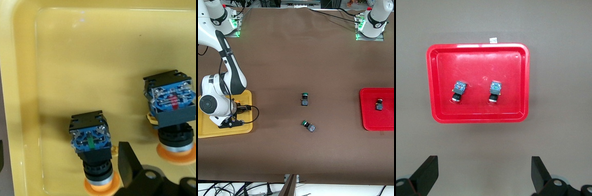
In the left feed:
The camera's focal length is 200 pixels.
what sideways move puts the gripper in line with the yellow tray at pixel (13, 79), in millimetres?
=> From here, 41mm left.
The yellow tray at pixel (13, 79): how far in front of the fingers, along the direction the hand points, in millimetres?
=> Around 9mm forward.
